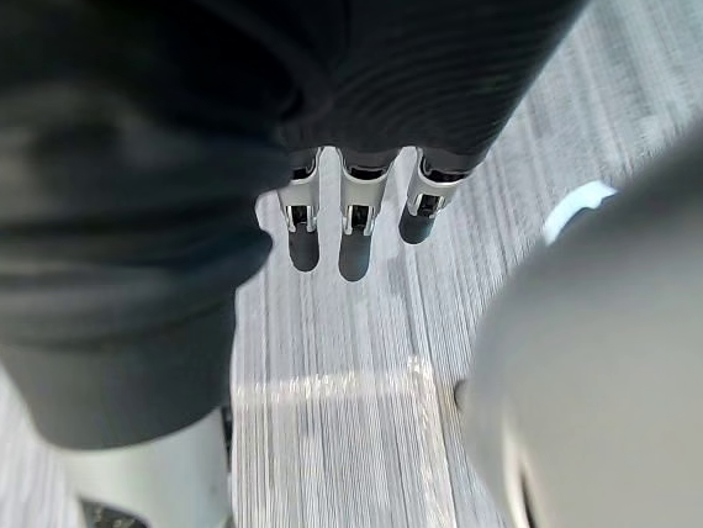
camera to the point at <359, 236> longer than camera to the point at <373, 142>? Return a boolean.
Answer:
true
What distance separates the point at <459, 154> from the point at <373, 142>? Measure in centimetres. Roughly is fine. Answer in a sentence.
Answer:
distance from the point at <459, 154> to the point at <373, 142> is roughly 3 centimeters
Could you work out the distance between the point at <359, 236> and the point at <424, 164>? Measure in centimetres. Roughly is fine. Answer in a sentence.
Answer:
Taking depth into account, the point at <359, 236> and the point at <424, 164> are 5 centimeters apart.
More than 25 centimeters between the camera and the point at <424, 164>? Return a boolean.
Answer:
false
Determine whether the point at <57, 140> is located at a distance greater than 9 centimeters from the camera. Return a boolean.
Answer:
false
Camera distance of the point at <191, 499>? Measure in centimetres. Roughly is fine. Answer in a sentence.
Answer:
The distance from the camera to the point at <191, 499> is 5 centimeters.
